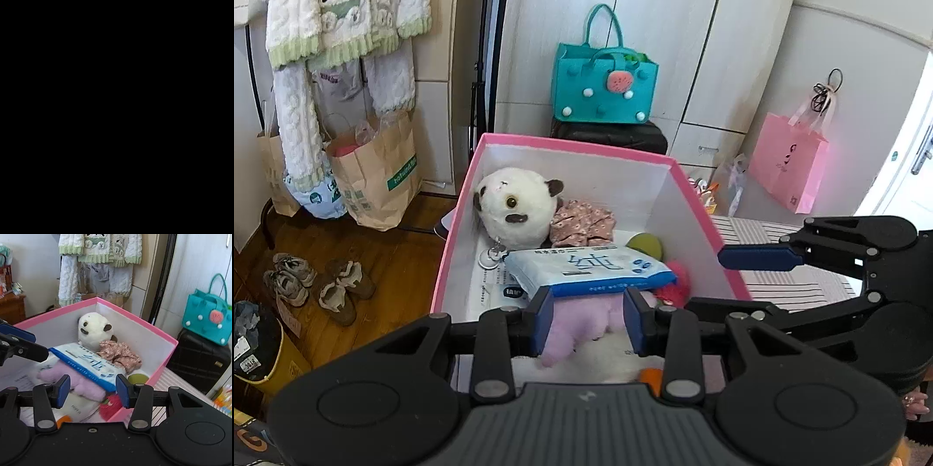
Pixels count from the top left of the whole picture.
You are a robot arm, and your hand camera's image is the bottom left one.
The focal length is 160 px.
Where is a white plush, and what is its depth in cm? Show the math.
Location: (93, 329)
Opposite edges: (78, 340), (109, 322)
Size in the image = √((109 - 78)² + (340 - 322)²) = 36 px
Physical size ≈ 7.4 cm
Depth = focal length × physical size / size in the image = 160 × 7.4 / 36 = 32.9 cm
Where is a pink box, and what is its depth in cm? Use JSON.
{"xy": [137, 320], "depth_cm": 29.9}
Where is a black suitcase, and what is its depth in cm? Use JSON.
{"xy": [201, 365], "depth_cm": 71.9}
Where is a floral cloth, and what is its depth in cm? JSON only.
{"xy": [118, 354], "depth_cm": 30.6}
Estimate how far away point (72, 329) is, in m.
0.348
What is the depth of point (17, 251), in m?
1.047
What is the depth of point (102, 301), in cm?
34.3
